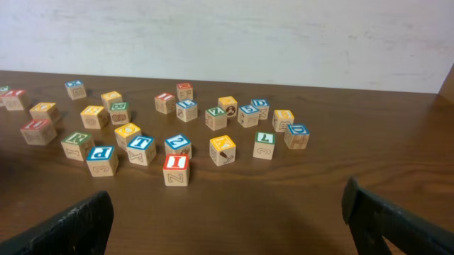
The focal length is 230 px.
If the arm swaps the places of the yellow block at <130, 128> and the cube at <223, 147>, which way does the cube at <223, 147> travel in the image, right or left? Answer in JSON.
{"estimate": "left"}
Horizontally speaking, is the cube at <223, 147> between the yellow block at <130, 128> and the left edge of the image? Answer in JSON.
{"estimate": "no"}
